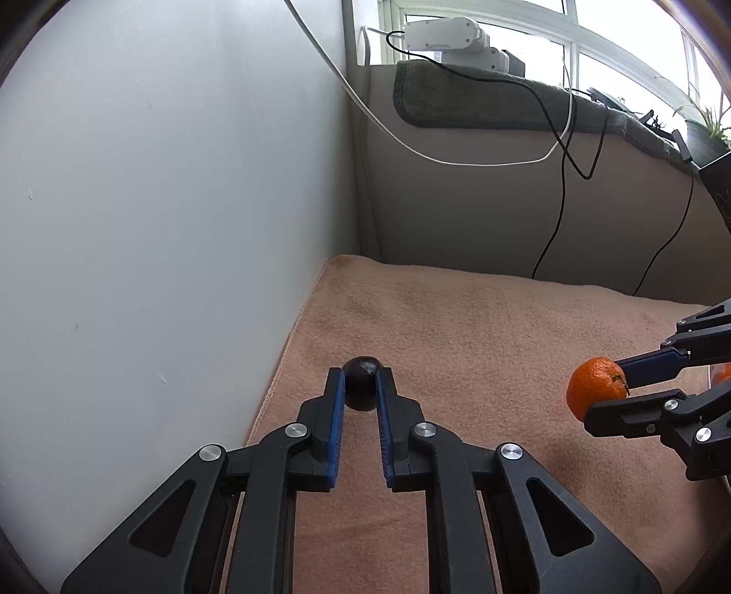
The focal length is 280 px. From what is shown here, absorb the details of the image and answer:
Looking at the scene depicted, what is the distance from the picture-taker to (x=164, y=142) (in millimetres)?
63

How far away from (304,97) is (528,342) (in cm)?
24.0

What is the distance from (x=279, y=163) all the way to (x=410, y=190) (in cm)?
23.0

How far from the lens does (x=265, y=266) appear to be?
0.486ft

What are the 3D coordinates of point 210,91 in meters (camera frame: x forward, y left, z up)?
(0.074, 0.058, 0.083)

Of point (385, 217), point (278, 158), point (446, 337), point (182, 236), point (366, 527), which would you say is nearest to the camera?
point (182, 236)

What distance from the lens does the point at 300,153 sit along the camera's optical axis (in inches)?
6.71

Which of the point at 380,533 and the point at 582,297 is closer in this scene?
the point at 380,533

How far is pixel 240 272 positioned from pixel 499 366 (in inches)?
6.46

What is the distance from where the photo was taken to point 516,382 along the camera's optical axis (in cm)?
15.6

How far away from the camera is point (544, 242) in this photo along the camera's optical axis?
32.2 cm

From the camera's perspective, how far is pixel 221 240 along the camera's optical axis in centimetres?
10.6

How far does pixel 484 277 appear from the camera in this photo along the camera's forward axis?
23.2 centimetres

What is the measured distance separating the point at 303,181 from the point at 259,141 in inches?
2.57

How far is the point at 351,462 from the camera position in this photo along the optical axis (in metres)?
0.130

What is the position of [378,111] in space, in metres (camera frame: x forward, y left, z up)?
(0.275, -0.021, 0.228)

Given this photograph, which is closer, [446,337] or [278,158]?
[278,158]
